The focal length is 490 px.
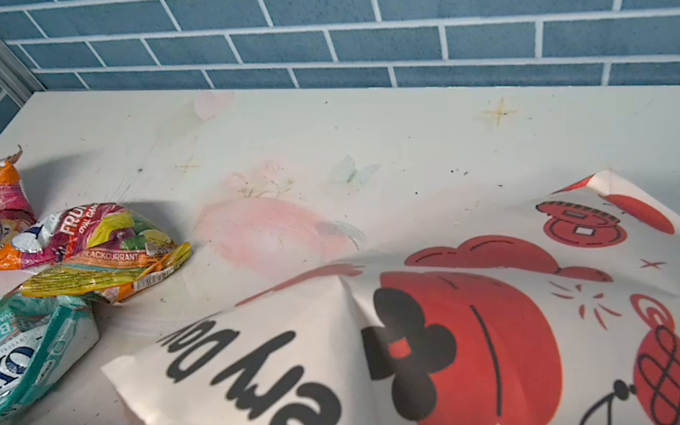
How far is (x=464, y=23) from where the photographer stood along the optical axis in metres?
0.481

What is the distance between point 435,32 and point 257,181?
0.717ft

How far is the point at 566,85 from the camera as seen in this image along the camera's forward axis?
481 mm

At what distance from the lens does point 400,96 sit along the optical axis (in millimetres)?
519

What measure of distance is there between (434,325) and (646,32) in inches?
16.60

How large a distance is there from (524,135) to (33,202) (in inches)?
20.84

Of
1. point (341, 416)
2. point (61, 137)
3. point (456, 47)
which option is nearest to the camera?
point (341, 416)

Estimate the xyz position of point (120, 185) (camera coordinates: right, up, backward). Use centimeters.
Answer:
(-23.0, 2.0, -56.4)

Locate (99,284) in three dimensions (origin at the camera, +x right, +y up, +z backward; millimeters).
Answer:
(-190, -58, -411)

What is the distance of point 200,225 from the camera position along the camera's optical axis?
48.6 centimetres

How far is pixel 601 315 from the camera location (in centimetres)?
13.8

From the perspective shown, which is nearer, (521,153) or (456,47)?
(521,153)

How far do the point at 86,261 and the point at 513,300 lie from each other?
0.382m

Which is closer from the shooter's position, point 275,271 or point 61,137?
point 275,271

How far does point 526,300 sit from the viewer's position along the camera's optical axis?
133mm

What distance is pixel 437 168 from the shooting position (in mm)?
444

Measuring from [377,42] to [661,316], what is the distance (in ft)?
1.421

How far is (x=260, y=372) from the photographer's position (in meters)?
0.097

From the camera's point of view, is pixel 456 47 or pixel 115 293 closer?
pixel 115 293

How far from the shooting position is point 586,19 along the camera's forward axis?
1.427 feet

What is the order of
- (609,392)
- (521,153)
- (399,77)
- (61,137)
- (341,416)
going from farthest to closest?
1. (61,137)
2. (399,77)
3. (521,153)
4. (609,392)
5. (341,416)

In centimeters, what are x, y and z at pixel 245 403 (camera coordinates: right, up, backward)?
(-1.8, -3.5, -9.1)

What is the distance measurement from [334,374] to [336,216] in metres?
0.354
